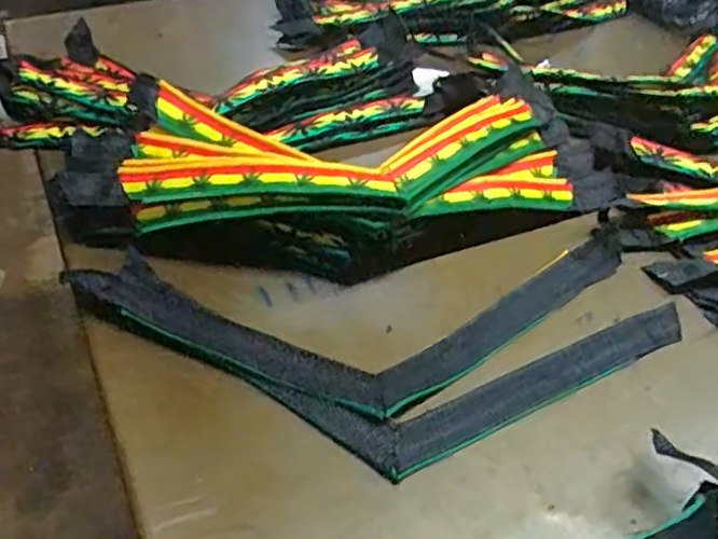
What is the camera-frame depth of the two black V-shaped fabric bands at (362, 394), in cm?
40.7
